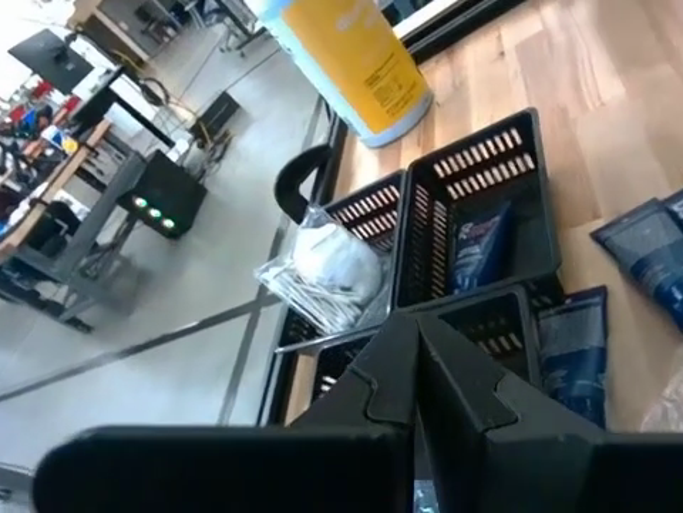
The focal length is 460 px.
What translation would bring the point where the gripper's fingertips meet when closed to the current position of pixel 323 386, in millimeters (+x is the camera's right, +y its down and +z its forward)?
(-30, 73, 223)

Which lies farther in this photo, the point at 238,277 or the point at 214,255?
the point at 214,255

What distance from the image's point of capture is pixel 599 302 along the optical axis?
26.9cm

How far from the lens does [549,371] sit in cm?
25.4

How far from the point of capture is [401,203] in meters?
0.372

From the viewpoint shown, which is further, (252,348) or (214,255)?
(214,255)

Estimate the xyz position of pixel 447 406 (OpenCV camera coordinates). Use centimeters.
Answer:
(1.7, 2.4, 7.3)

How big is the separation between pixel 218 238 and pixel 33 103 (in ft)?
6.655

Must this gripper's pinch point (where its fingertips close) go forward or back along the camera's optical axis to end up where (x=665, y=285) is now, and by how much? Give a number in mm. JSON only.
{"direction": "forward", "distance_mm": 123}

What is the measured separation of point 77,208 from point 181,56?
244.5cm

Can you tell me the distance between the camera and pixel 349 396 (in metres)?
0.065

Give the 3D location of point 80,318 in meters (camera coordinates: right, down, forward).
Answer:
(-2.196, 0.523, 4.019)

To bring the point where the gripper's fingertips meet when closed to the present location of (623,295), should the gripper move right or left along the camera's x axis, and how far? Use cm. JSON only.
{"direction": "right", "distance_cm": 15.4}

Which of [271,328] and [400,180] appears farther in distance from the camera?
[271,328]

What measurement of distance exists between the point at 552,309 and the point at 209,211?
352.8 cm

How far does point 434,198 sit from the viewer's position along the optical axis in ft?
1.317

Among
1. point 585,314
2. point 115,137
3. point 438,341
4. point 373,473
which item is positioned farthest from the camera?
point 115,137

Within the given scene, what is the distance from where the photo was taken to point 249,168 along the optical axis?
360.4 cm

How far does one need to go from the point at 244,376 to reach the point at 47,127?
281.3cm

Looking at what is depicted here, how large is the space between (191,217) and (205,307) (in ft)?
4.004

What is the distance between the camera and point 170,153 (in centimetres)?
427.2

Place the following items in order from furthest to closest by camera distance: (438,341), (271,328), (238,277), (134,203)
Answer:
(134,203), (238,277), (271,328), (438,341)

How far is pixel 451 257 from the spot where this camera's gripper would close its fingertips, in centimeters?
27.5

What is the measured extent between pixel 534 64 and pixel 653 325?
31.9 cm

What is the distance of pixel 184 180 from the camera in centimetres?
375.1

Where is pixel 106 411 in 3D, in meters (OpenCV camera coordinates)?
(-1.355, 0.892, 2.732)

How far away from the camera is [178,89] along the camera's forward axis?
5.063 metres
